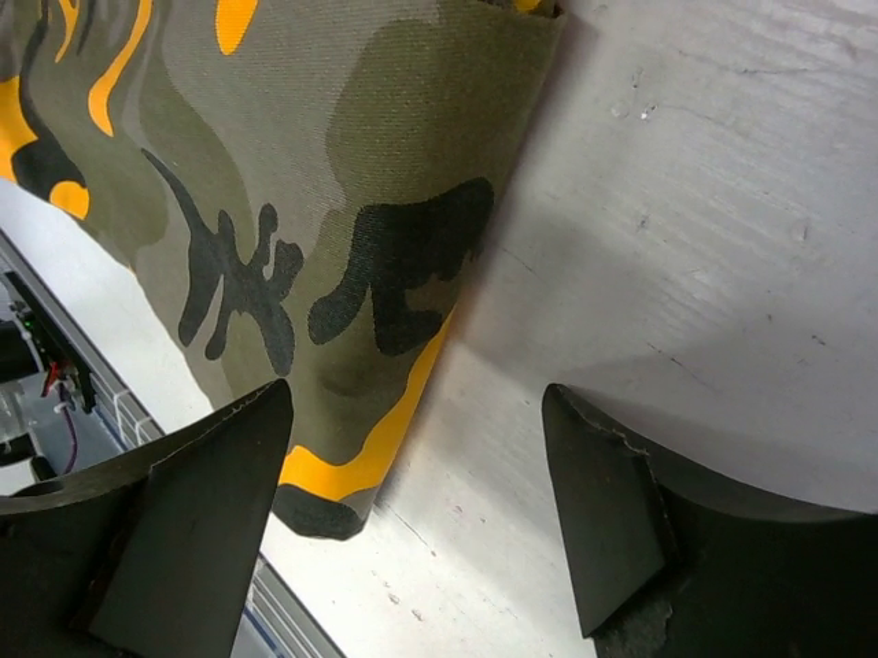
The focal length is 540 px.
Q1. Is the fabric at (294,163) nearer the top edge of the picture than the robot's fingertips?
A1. yes

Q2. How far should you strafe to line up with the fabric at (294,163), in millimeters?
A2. 30 mm to the left

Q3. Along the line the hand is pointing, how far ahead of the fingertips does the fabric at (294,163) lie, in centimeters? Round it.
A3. ~3 cm

